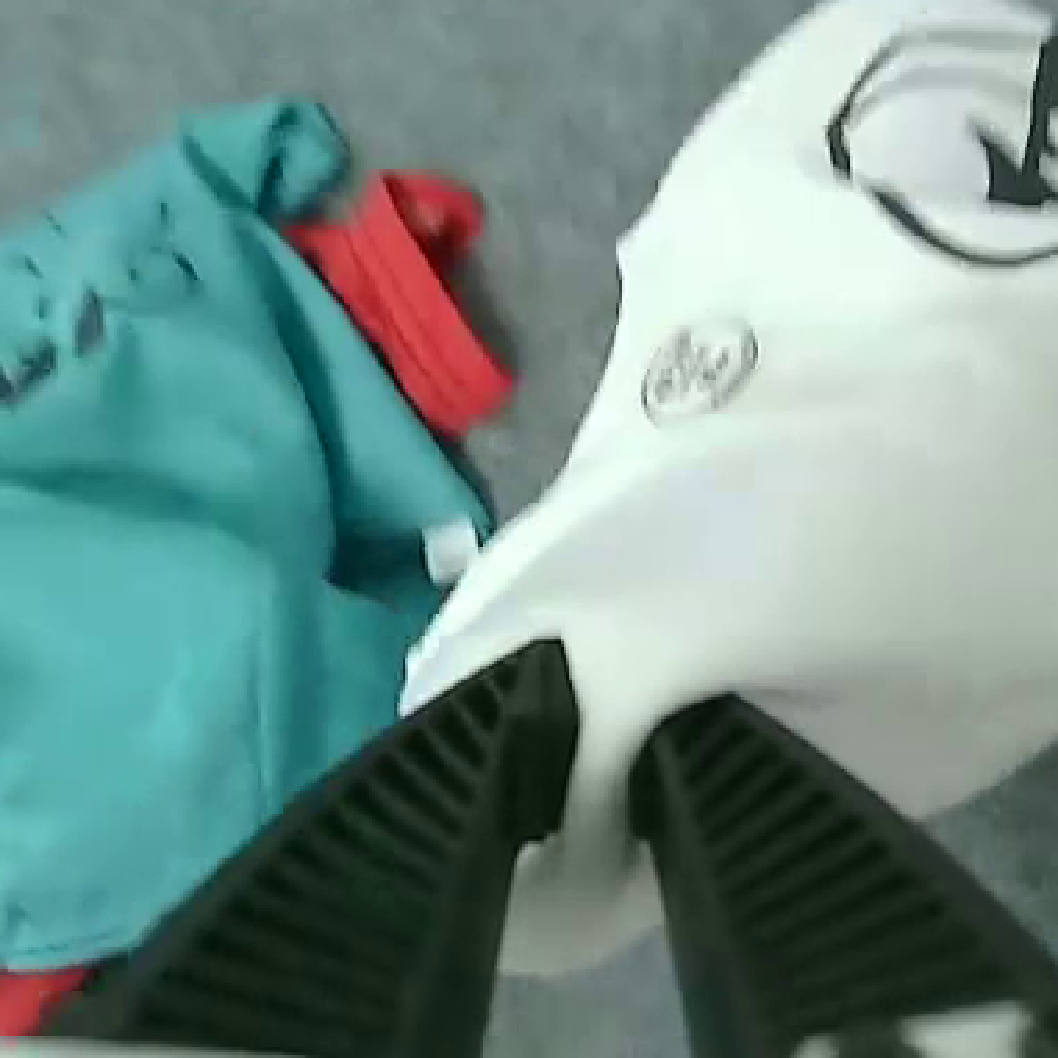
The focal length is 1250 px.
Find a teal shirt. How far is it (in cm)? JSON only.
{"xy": [51, 545], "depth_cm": 26.4}
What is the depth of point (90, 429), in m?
0.298
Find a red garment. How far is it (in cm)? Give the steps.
Pixel: (398, 290)
Edges: (361, 190), (510, 391)
Size in pixels = sqrt((510 - 361)^2 + (391 - 190)^2) = 250 px
True size: about 6.8 cm
Depth = focal length * true size / size in pixels = 1250 * 6.8 / 250 = 34.0 cm
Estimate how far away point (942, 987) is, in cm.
8.3
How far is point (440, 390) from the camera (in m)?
0.337
